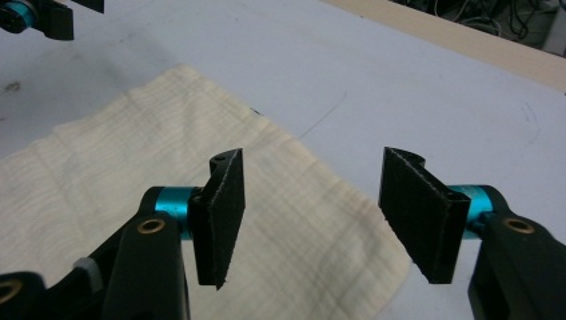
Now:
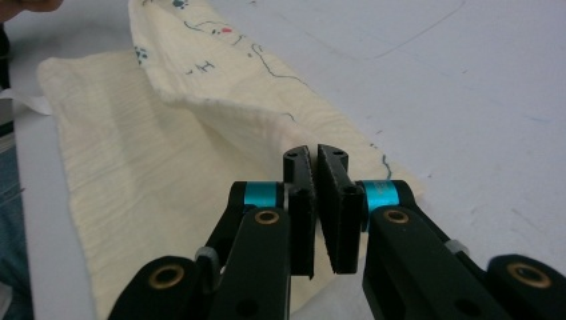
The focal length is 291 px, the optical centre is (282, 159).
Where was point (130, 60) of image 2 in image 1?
out of view
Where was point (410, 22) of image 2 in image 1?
[290, 121]
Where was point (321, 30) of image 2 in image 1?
[197, 134]
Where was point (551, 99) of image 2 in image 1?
hidden
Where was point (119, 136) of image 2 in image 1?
out of view
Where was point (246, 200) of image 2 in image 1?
on the gripper
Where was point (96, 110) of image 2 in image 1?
out of view
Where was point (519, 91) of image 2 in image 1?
hidden
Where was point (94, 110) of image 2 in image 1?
out of view
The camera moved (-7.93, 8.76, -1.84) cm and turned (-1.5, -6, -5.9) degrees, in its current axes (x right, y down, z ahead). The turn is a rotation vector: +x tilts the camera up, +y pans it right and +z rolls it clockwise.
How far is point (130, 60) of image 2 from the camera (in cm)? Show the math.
In image 1: out of view, so can't triangulate
Depth ≈ 28.6 cm
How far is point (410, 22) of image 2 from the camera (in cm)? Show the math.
In image 1: (290, 121)
Lens distortion: small
With the camera's turn undone = (290, 121) rotated by (1.5, 6, 5.9) degrees = (325, 115)
Disparity in y = 115 - 22 = 93 px
Pixels from centre = 115 - 159 = -44 px
Depth = (focal length · move down - pixels from centre · move ahead) / disparity = (291 · 8.76 - (-44) · (-1.84)) / 93 = (2549.16 - 80.96) / 93 = 2468.2 / 93 = 26.5 cm
